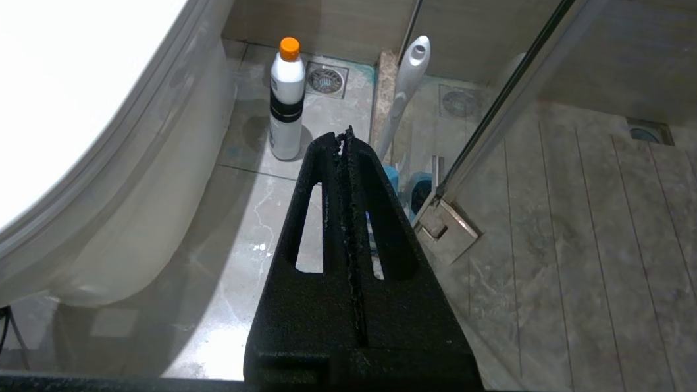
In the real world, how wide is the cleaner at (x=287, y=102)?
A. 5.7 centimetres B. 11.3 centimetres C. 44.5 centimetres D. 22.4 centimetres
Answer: A
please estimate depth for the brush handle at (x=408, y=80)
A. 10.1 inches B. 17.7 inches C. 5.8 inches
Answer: B
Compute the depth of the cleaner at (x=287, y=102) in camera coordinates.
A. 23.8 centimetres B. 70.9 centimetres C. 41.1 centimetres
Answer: B
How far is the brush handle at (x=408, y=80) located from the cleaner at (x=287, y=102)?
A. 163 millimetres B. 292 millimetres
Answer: B
